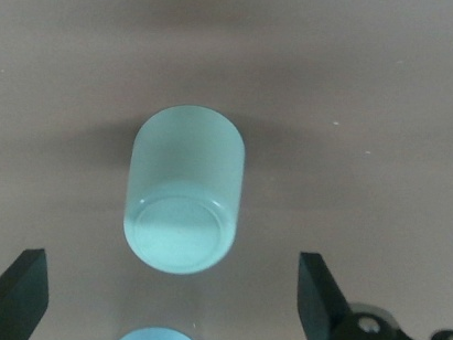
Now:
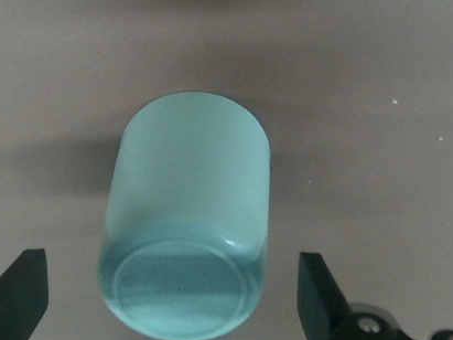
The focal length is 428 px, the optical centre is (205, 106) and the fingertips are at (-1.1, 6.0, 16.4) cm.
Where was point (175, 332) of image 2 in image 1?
[172, 264]
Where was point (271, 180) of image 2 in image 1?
[245, 179]
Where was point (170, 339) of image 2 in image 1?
[169, 269]
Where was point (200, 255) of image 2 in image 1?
[194, 208]
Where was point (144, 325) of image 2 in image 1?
[151, 256]
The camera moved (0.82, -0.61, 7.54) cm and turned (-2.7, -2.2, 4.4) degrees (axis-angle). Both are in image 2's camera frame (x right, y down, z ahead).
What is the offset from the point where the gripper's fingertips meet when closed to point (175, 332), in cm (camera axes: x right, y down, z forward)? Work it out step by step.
In image 1: (172, 264)
Lens distortion: small
With the camera's turn undone = (172, 264) rotated by (2.7, 2.2, -4.4) degrees = (200, 243)
Shift in y = 243 - 332 = -89 px
Pixels from centre = 243 - 106 = 137 px
Depth = (focal length * move down - pixels from centre * move ahead) / shift = (428 * (-0.61) - 137 * 7.54) / (-89) = (-261.08 - 1032.98) / (-89) = -1294.06 / (-89) = 14.5 cm
Right of the camera = (x - centre x) * depth / focal length = (175 - 205) * 14.5 / 428 = -1.0 cm
Down from the camera = (y - centre y) * depth / focal length = (332 - 106) * 14.5 / 428 = 7.7 cm
From the fingertips = (right, down, depth) - fingertips = (-1.0, 7.7, 14.5) - (-1.1, 6.0, 16.4) = (0.1, 1.7, -1.9) cm
Would closing now pinch that exact spot? maybe
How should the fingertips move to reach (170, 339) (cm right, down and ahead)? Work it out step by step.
In image 1: (169, 269)
Lens distortion: small
With the camera's turn undone = (169, 269) rotated by (2.7, 2.2, -4.4) degrees = (198, 248)
Shift in y = 248 - 339 = -91 px
Pixels from centre = 248 - 106 = 142 px
Depth = (focal length * move down - pixels from centre * move ahead) / shift = (428 * (-0.61) - 142 * 7.54) / (-91) = (-261.08 - 1070.68) / (-91) = -1331.76 / (-91) = 14.6 cm
Right of the camera = (x - centre x) * depth / focal length = (170 - 205) * 14.6 / 428 = -1.2 cm
Down from the camera = (y - centre y) * depth / focal length = (339 - 106) * 14.6 / 428 = 7.9 cm
From the fingertips = (right, down, depth) - fingertips = (-1.2, 7.9, 14.6) - (-1.1, 6.0, 16.4) = (-0.1, 1.9, -1.8) cm
Would closing now pinch that exact spot? no
